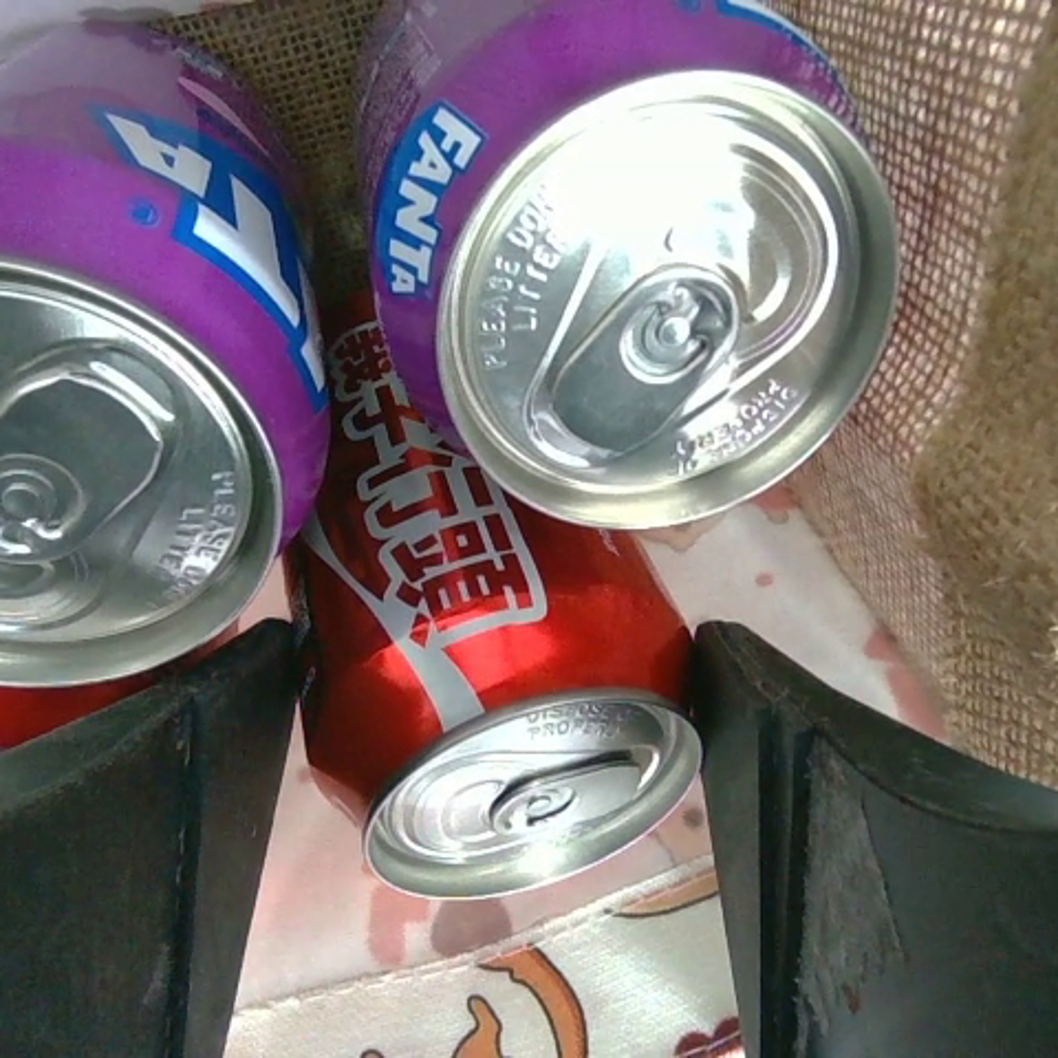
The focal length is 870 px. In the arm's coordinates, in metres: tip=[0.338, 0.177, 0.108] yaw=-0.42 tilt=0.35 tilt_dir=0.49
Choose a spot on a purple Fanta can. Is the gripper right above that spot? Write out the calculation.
Purple Fanta can: at (638, 252)
Where the gripper would land: (501, 634)
Gap right in the image ≈ 0.010 m
Gap up in the image ≈ 0.073 m
Image right, in the arm's axes = (cos(yaw), sin(yaw)) = (cos(-0.42), sin(-0.42)) = (0.913, -0.408)
Image up, in the arm's axes = (-sin(yaw), cos(yaw)) = (0.408, 0.913)
Move = gap right × image right + gap up × image up = 0.010 × (0.913, -0.408) + 0.073 × (0.408, 0.913) = (0.039, 0.063) m
New position = tip + move = (0.338, 0.177) + (0.039, 0.063) = (0.377, 0.240) m
Length of the move = √(0.039² + 0.063²) = 0.074 m
Lined up (within 0.02 m)? 0.074 ≥ 0.02, so no
